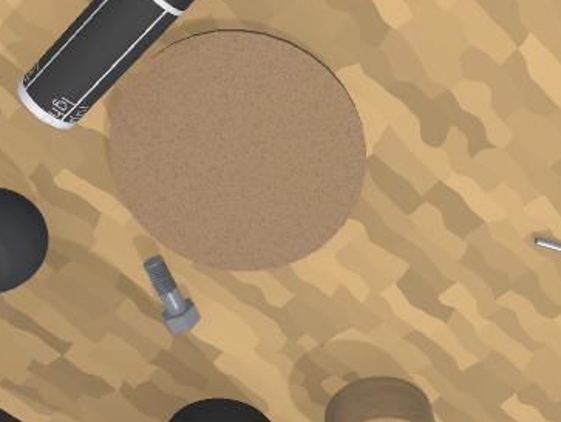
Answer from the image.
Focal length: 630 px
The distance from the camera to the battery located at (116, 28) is 19 cm.
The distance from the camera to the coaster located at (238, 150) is 23 cm.
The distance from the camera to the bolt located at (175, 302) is 25 cm.
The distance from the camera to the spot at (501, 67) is 21 cm.
